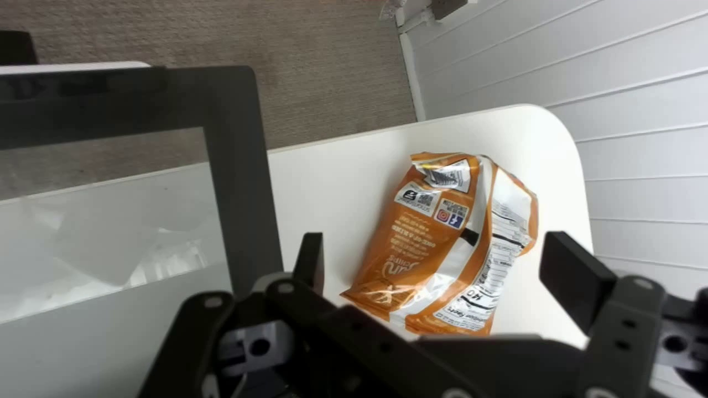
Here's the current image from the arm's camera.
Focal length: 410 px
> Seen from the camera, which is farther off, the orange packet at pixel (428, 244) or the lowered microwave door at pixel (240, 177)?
The orange packet.
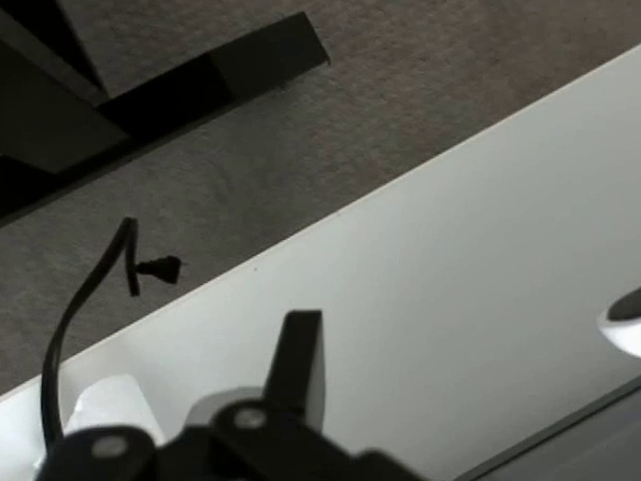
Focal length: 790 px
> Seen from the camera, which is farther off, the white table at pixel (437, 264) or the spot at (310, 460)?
The white table at pixel (437, 264).
